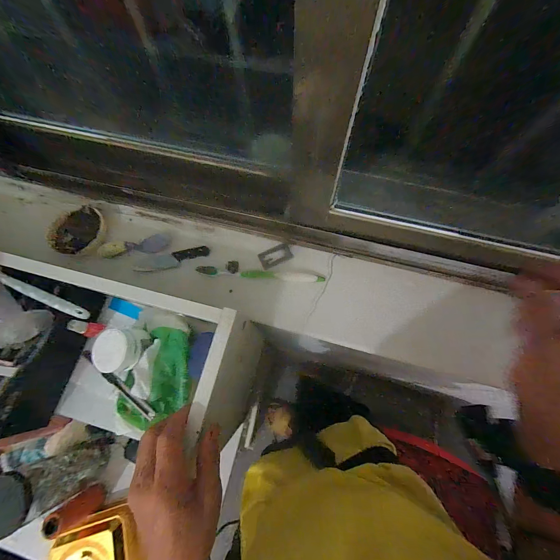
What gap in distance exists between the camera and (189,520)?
21.6 cm

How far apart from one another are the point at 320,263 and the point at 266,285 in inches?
3.33

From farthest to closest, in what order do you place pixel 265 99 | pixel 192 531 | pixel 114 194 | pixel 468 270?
pixel 265 99, pixel 114 194, pixel 468 270, pixel 192 531

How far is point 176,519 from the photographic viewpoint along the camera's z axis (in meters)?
0.210

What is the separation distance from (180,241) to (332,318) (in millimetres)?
256

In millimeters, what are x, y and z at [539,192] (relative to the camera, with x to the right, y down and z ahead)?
(389, -132, 392)

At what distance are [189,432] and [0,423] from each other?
0.238 m

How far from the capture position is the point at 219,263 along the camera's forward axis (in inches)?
15.25

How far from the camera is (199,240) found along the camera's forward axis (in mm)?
401

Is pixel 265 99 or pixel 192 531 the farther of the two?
pixel 265 99

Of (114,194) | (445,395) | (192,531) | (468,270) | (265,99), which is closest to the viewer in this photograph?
(192,531)

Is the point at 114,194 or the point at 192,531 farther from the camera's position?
the point at 114,194

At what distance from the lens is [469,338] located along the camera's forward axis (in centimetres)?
34.1

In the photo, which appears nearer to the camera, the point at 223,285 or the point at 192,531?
the point at 192,531

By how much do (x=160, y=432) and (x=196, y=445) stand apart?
35mm

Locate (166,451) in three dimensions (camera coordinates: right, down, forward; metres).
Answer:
(-0.099, 0.150, 0.228)

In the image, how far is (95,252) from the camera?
383 mm

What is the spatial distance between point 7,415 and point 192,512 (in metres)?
0.256

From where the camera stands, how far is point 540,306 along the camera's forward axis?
0.982 ft

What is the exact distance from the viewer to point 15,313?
32.1 centimetres

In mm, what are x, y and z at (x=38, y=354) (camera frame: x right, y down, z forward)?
(-309, 96, 334)

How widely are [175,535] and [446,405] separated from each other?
0.304m

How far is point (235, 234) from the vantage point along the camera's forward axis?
0.406 metres
